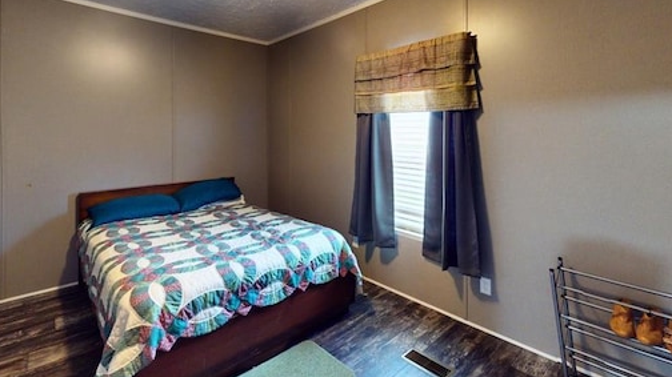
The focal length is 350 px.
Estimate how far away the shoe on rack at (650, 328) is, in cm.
171.7
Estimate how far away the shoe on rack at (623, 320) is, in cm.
179.3
